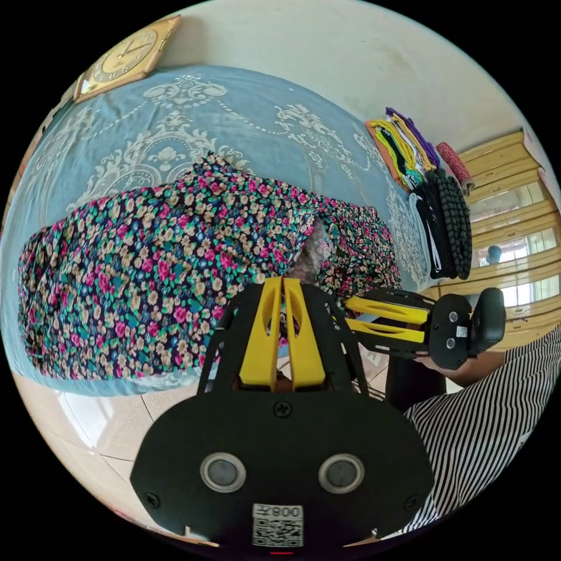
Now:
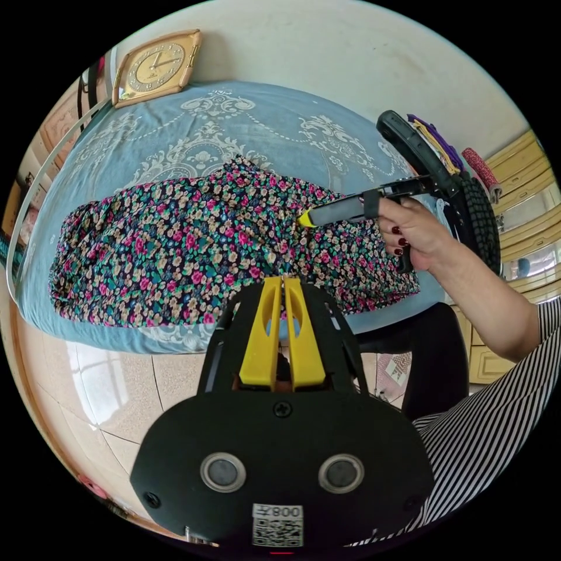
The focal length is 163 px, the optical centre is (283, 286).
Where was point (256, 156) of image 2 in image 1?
[230, 152]
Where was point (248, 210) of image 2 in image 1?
[227, 223]
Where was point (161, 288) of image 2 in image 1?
[142, 334]
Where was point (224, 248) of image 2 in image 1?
[205, 275]
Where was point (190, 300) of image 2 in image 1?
[179, 342]
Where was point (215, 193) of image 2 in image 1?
[187, 204]
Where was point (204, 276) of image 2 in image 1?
[188, 312]
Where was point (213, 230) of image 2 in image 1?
[190, 253]
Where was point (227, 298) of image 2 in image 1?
hidden
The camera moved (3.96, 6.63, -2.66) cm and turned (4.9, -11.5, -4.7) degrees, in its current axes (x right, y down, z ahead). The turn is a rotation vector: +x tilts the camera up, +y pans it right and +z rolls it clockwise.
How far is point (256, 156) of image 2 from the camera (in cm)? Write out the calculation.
In image 1: (230, 152)
Lens distortion: too large to triangulate
Depth by eye ≈ 36.8 cm
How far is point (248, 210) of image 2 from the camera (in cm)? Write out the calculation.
In image 1: (227, 223)
Lens distortion: too large to triangulate
Depth by eye ≈ 31.6 cm
